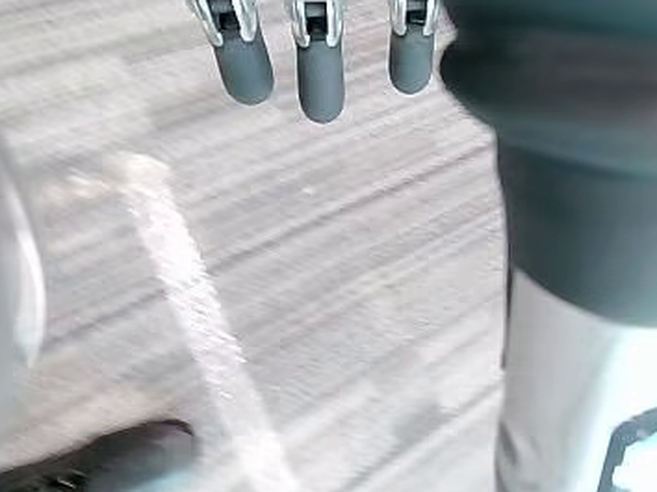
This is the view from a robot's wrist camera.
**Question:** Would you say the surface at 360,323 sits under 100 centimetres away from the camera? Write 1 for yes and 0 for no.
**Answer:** 1

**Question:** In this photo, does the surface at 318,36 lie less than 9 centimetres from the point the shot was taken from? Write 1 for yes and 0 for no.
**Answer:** 0

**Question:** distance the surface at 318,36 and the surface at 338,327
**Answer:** 48.7 centimetres

